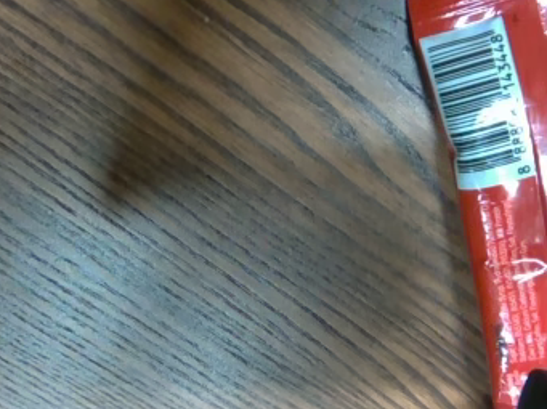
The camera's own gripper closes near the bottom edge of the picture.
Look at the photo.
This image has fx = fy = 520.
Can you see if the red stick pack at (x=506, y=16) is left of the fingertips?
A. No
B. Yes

A

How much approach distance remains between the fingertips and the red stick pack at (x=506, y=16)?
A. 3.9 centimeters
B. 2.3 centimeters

A

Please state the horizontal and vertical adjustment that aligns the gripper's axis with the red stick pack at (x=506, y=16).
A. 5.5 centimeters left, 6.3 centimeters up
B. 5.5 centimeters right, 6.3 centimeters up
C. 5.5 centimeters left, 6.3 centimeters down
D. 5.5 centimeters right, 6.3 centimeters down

B

